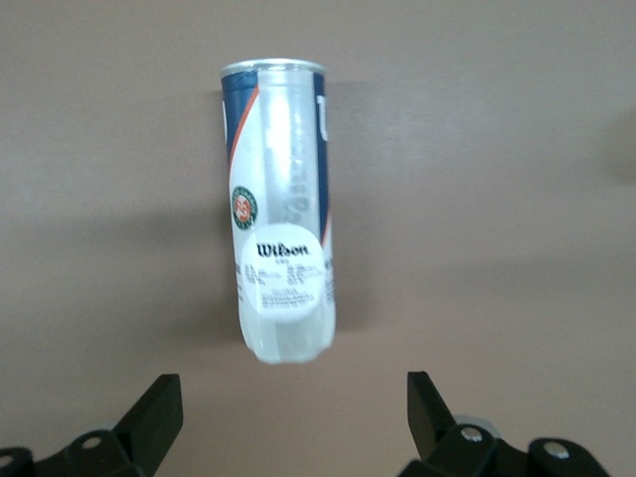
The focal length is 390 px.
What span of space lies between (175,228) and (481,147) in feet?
0.878

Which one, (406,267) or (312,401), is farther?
(312,401)

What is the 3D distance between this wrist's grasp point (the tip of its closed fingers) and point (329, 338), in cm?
13.6

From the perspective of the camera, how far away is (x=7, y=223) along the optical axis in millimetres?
326

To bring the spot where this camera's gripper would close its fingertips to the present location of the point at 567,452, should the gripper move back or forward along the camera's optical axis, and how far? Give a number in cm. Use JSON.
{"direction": "back", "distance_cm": 7.1}

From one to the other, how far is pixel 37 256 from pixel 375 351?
0.310 meters

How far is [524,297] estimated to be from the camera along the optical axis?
13.58 inches

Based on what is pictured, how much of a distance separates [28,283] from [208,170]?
191mm

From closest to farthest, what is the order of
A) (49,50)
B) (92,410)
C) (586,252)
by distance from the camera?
(49,50) < (586,252) < (92,410)

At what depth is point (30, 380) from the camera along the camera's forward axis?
35.3cm

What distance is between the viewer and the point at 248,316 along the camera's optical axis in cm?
28.2

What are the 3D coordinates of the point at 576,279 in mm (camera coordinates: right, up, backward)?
(231, -36, -342)

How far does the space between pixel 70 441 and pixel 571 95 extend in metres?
0.548

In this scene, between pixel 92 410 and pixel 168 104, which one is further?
pixel 92 410

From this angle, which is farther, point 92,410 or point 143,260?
point 92,410

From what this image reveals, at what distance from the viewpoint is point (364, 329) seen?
1.145 feet

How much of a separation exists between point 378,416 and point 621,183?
0.300 metres

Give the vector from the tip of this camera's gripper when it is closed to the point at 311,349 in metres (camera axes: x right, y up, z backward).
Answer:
(0.004, -0.021, -0.122)

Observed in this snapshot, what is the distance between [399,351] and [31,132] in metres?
0.366

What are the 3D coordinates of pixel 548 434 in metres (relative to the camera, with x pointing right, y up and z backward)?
(0.222, -0.190, -0.371)

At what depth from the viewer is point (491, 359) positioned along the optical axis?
356 millimetres

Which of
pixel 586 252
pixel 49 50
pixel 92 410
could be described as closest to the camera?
pixel 49 50

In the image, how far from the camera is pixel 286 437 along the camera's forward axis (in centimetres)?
36.8

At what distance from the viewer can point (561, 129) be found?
318 mm

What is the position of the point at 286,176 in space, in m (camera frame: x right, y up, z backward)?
(-0.022, 0.042, -0.254)

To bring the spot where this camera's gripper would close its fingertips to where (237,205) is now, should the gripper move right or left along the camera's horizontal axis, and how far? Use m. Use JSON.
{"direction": "left", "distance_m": 0.047}

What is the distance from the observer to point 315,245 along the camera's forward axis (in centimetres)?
27.0
